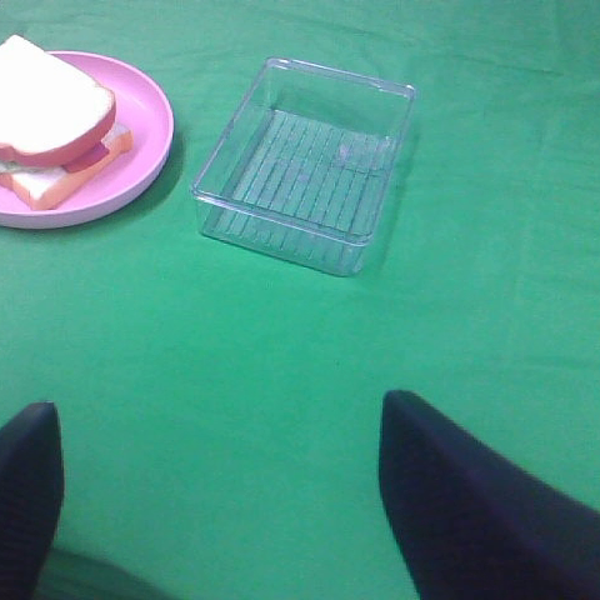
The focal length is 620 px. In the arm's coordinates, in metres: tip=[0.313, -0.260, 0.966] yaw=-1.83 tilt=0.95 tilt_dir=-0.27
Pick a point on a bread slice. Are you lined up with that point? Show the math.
Bread slice: at (23, 105)
Going straight down, the gripper lands at: (193, 597)
Error right in the picture ≈ -0.134 m
Error up in the picture ≈ 0.335 m
Picture right, in the arm's axes = (cos(yaw), sin(yaw)) = (cos(-1.83), sin(-1.83)) = (-0.256, -0.967)
Picture up, in the arm's axes = (-sin(yaw), cos(yaw)) = (0.967, -0.256)
Move = error right · picture right + error up · picture up = -0.134 · (-0.256, -0.967) + 0.335 · (0.967, -0.256) = (0.358, 0.044) m
New position = tip + move = (0.313, -0.260) + (0.358, 0.044) = (0.671, -0.216) m
Distance to move = √(0.358² + 0.044²) = 0.361 m
Lined up (within 0.02 m)? 0.361 ≥ 0.02, so no
